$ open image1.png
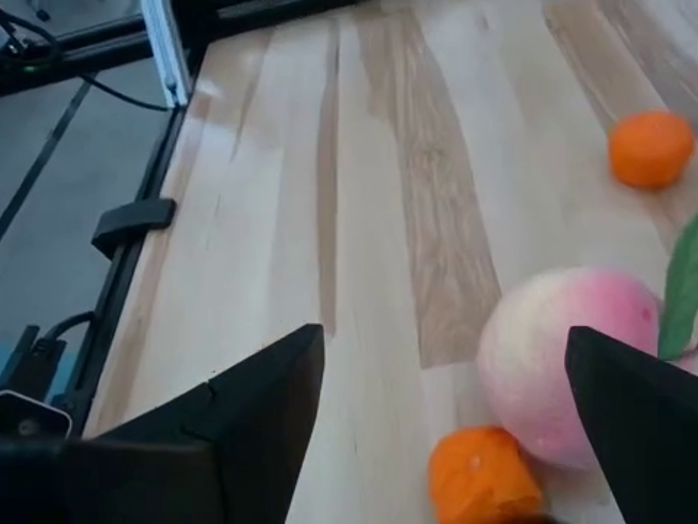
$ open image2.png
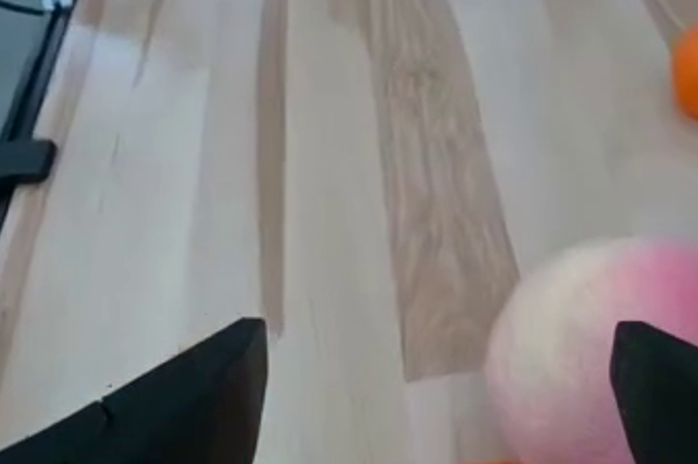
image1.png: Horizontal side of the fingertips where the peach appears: right
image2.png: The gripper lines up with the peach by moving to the right.
